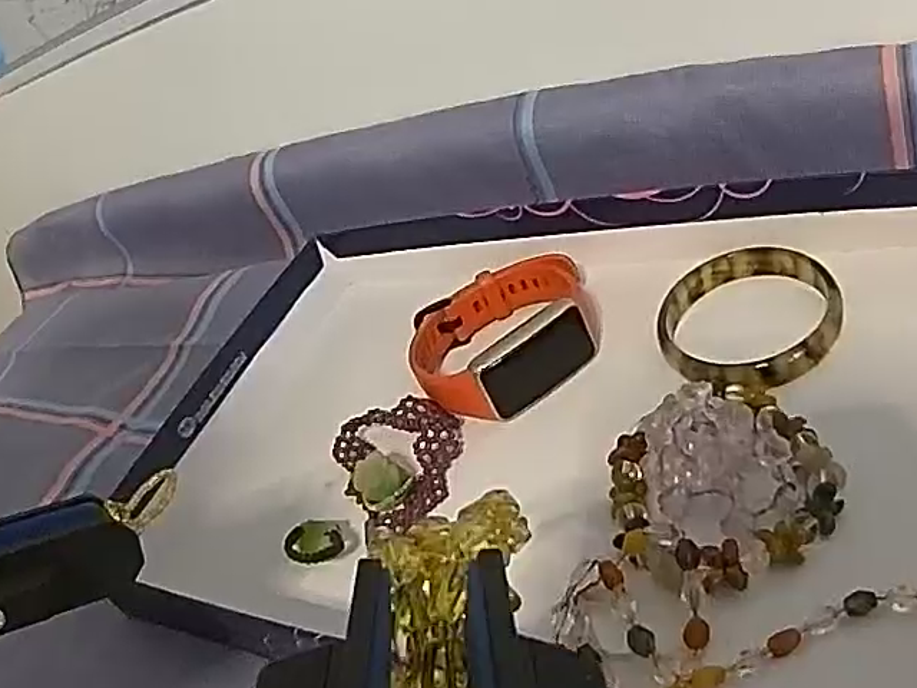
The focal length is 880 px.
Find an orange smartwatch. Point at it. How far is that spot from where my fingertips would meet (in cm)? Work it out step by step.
Where the fingertips would meet: at (428, 610), depth: about 12.9 cm
Orange smartwatch: at (548, 350), depth: about 28.4 cm
Ahead = object depth - fingertip depth = 28.4 - 12.9 = 15.5 cm
Right of the fingertips: about 4.0 cm
Down from the fingertips: about -4.2 cm
Distance = sqrt(ahead^2 + right^2 + down^2) = sqrt(15.5^2 + 4.0^2 + (-4.2)^2) = 16.5 cm
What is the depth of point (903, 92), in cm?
28.4
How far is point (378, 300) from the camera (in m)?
0.378
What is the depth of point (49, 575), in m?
0.178
